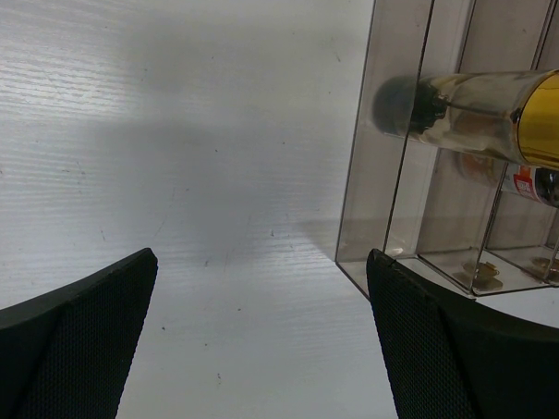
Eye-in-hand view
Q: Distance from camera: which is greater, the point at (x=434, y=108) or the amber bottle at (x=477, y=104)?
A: The point at (x=434, y=108).
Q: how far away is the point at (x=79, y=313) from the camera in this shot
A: Approx. 3.6 inches.
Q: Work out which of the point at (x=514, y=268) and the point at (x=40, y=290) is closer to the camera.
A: The point at (x=40, y=290).
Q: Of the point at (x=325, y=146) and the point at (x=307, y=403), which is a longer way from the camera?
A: The point at (x=307, y=403).
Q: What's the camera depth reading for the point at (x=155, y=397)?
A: Approx. 10.8 inches.
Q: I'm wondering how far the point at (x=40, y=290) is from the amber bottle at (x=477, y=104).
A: Approx. 10.6 inches.
